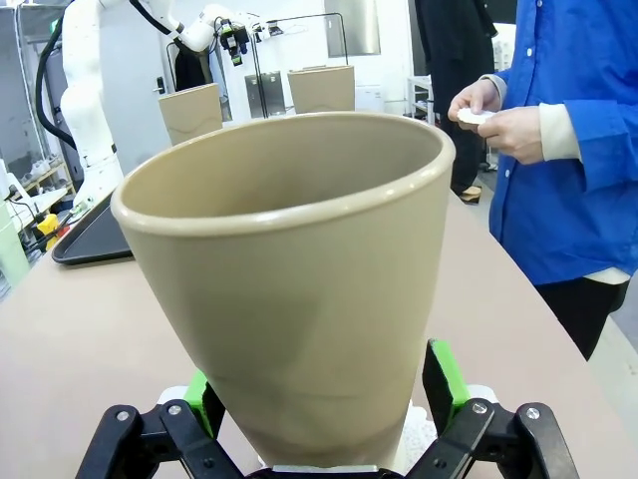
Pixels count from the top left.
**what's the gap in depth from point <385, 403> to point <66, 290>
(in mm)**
251 mm

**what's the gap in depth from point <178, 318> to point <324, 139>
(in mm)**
44 mm

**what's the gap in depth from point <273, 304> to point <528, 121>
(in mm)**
335 mm

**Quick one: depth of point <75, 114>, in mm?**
721 mm

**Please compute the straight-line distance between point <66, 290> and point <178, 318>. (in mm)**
376 mm

